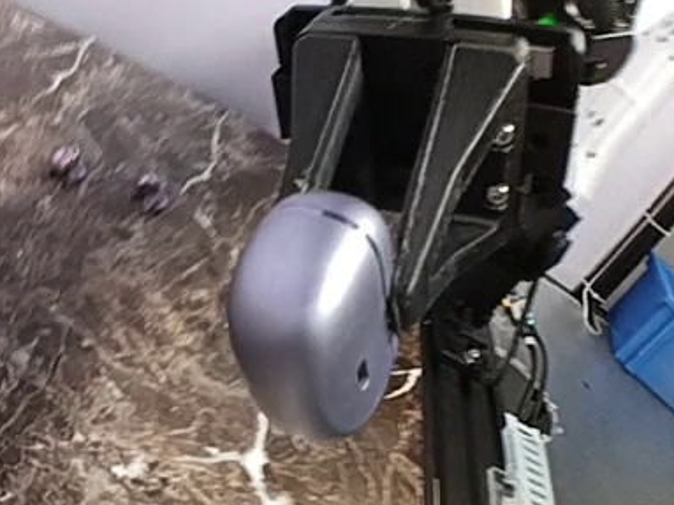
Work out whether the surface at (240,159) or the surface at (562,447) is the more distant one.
surface at (240,159)
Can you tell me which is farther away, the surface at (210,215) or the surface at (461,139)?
surface at (210,215)
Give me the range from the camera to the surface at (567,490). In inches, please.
17.1
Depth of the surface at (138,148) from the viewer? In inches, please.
18.7
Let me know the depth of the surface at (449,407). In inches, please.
17.3
